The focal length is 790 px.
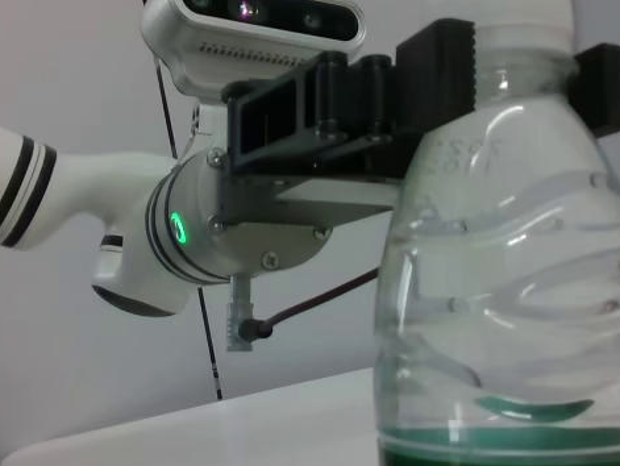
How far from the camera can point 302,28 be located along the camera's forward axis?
28.7cm

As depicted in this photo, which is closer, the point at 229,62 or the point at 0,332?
the point at 229,62

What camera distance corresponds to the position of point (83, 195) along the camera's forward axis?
37.1 cm

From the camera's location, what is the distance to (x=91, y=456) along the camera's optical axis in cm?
67.8

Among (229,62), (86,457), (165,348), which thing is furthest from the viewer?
(165,348)

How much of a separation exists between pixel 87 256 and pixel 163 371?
0.442 feet

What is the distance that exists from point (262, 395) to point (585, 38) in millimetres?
465

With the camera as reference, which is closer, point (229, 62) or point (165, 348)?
point (229, 62)

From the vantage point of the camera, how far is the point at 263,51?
0.28m

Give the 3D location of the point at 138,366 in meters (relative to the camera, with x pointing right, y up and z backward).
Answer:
(-0.164, -0.128, -0.768)

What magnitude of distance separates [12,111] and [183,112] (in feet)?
0.49

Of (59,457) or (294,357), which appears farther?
(294,357)

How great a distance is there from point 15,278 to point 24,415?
0.13m

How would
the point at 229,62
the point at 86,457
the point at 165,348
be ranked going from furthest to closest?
the point at 165,348 → the point at 86,457 → the point at 229,62

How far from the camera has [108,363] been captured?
760 millimetres

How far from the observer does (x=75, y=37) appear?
0.72 meters

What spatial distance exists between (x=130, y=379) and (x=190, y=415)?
0.07 metres

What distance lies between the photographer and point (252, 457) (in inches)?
24.70

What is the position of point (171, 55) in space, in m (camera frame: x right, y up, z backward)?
(-0.048, 0.062, -0.279)

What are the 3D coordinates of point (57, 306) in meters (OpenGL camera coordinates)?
(-0.232, -0.067, -0.739)

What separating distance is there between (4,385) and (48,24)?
1.070 feet

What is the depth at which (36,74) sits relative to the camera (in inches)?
28.24

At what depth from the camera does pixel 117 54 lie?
729mm
